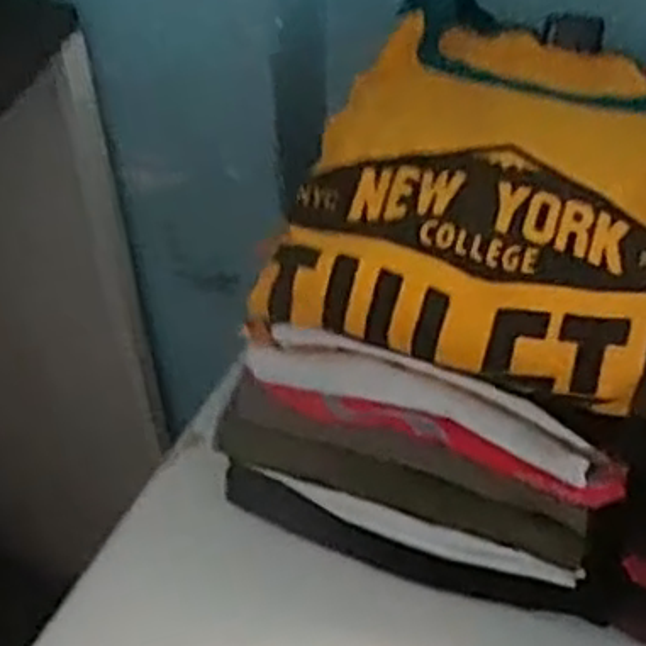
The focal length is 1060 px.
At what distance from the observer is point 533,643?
577mm

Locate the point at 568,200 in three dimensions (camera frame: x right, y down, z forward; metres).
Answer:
(0.109, -0.054, 0.476)

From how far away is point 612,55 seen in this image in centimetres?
58.9

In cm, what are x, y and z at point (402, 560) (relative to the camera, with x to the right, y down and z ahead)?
(4.7, 13.9, 61.5)

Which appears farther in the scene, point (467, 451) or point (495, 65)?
point (495, 65)

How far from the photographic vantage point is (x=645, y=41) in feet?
1.994

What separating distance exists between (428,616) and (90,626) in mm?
194

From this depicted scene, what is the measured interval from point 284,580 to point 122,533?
0.334ft

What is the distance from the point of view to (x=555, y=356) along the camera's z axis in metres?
0.439

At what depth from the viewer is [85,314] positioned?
0.835 metres

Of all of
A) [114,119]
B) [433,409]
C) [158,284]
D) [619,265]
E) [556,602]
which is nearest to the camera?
[619,265]

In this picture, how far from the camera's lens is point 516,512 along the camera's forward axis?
55.3 cm

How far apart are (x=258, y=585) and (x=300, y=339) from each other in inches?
6.62

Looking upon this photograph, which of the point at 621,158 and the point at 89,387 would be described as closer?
the point at 621,158

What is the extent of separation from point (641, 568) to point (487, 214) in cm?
21.1

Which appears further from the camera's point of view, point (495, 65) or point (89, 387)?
point (89, 387)

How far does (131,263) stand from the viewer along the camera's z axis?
0.802m

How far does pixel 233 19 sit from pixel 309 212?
7.97 inches

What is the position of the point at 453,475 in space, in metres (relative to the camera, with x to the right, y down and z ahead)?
(0.068, 0.080, 0.549)

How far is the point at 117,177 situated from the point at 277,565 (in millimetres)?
310

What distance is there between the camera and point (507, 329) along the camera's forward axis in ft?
1.468

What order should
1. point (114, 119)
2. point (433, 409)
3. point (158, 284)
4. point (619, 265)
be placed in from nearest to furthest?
point (619, 265) < point (433, 409) < point (114, 119) < point (158, 284)

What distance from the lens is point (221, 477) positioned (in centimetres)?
65.0
